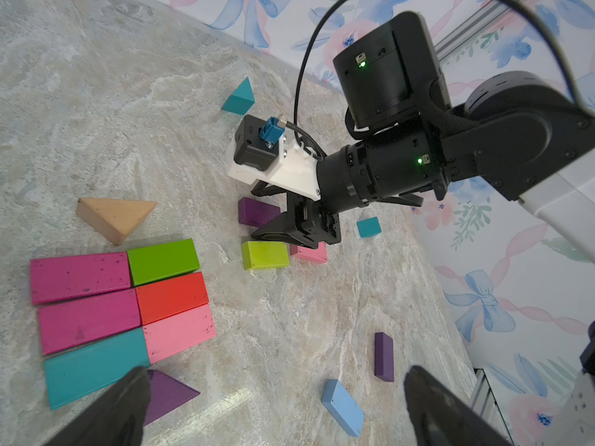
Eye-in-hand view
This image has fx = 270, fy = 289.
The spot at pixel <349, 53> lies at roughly 0.207 m from the camera.
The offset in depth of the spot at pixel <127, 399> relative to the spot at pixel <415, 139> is -0.147 m.
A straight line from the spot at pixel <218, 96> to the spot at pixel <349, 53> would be 0.228 m long.
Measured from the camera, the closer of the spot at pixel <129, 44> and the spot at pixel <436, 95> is the spot at pixel <436, 95>.
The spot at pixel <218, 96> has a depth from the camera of 0.370 m.
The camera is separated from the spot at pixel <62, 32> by 0.249 m.
